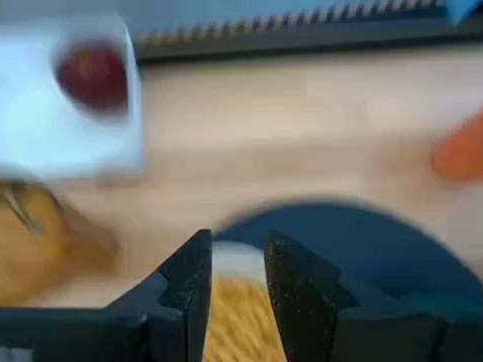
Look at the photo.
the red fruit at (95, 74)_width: 64 millimetres
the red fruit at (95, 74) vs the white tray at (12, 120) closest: the red fruit
